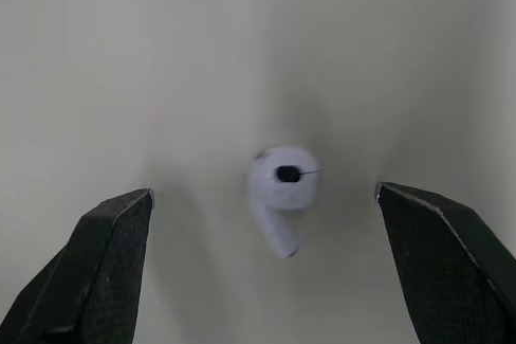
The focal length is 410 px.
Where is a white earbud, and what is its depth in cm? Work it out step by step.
Location: (284, 172)
Opposite edges: (267, 238), (293, 147)
Span in the image = √((293 − 267)² + (238 − 147)²) = 95 px
Physical span ≈ 2.5 cm
Distance = focal length × physical span / span in the image = 410 × 2.5 / 95 = 10.8 cm
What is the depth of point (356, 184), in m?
0.10
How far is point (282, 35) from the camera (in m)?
0.09
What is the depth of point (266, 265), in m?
0.11
